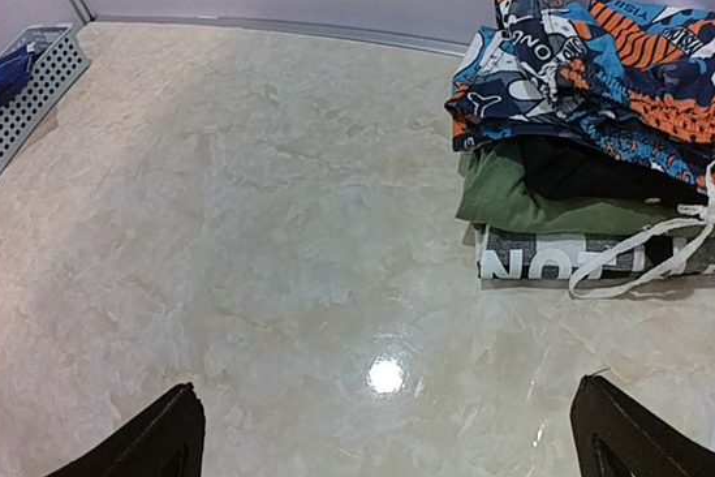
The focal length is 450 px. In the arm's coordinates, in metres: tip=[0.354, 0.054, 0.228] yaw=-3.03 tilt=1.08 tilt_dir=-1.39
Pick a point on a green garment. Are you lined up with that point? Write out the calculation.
Green garment: at (525, 193)
Spot straight below the gripper: (428, 451)
Offset right in the image ≈ 0.083 m
Offset up in the image ≈ 0.169 m
Image right, in the arm's axes = (cos(yaw), sin(yaw)) = (cos(-3.03), sin(-3.03)) = (-0.994, -0.111)
Image up, in the arm's axes = (-sin(yaw), cos(yaw)) = (0.111, -0.994)
Move = offset right × image right + offset up × image up = 0.083 × (-0.994, -0.111) + 0.169 × (0.111, -0.994) = (-0.064, -0.177) m
New position = tip + move = (0.354, 0.054) + (-0.064, -0.177) = (0.290, -0.123) m
Length of the move = √((-0.064)² + (-0.177)²) = 0.188 m
Lined up (within 0.02 m)? 0.188 ≥ 0.02, so no
